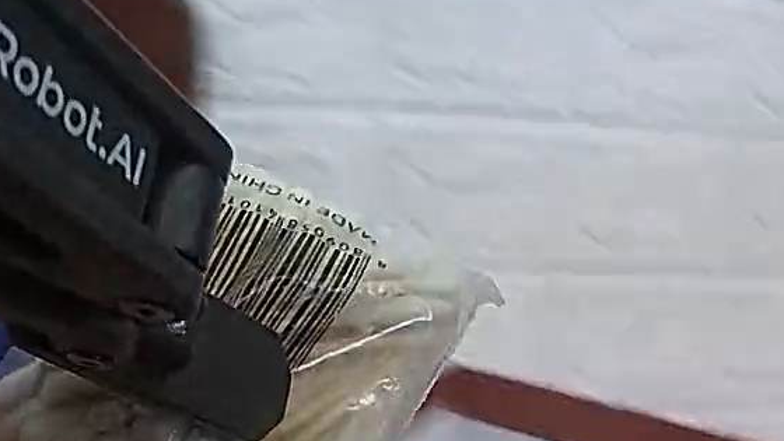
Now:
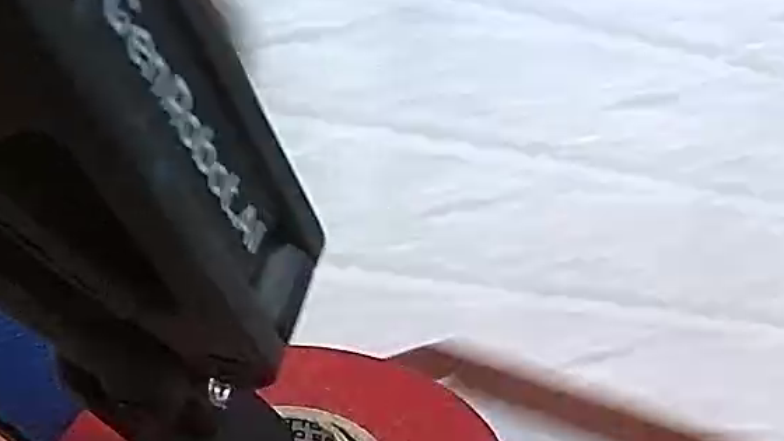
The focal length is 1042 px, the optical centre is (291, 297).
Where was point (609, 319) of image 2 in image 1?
[643, 292]
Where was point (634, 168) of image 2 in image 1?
[655, 123]
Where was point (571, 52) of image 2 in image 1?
[572, 1]
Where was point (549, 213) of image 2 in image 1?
[566, 182]
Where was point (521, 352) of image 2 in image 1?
[550, 337]
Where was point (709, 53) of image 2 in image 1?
out of view
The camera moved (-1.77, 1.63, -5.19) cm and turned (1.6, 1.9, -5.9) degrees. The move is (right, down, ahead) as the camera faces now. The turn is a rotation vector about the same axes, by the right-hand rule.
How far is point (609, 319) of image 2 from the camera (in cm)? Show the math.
In image 1: (643, 292)
Lens distortion: too large to triangulate
Estimated depth ≈ 55.8 cm
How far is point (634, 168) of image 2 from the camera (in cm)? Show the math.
In image 1: (655, 123)
Lens distortion: too large to triangulate
Estimated depth ≈ 54.0 cm
